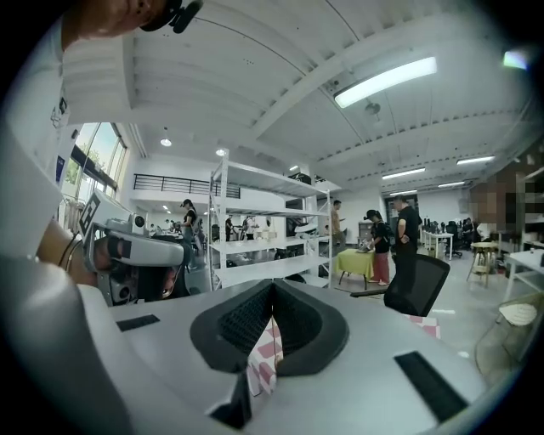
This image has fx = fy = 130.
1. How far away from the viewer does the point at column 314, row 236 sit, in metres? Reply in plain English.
Maybe 1.94 m.
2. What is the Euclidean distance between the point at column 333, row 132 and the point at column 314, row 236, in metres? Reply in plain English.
Close to 1.95 m.
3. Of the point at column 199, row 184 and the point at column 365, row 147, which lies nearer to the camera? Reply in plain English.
Looks like the point at column 365, row 147.
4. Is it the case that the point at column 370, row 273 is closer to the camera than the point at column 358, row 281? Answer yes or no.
yes
